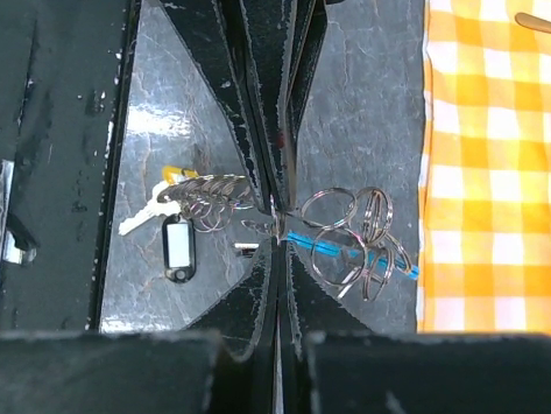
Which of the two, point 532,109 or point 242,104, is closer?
point 242,104

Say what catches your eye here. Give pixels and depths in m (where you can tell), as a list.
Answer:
- keys (154,210): 0.321 m
- keyring (352,252)
- black tag (178,250): 0.319 m

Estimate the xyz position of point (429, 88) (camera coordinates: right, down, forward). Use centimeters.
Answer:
(12.1, -9.4, 35.3)

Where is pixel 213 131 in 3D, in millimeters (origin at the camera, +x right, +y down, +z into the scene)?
(-45, -55, 332)

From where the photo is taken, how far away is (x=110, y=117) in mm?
322

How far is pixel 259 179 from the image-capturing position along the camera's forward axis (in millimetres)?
153

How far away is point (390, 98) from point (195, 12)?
0.261 metres

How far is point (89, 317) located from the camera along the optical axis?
31.0 cm

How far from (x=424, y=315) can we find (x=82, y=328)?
0.791 ft

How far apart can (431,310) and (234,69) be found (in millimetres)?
269

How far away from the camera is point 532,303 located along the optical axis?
13.76 inches

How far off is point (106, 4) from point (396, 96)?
8.99 inches

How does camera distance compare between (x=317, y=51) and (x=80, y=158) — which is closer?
(x=317, y=51)

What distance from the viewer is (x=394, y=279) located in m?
0.341

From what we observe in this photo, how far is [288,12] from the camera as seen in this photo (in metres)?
0.114

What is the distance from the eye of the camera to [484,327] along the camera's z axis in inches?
13.47

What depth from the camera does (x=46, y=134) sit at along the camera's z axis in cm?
31.4

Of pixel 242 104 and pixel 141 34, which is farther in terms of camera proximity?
pixel 141 34
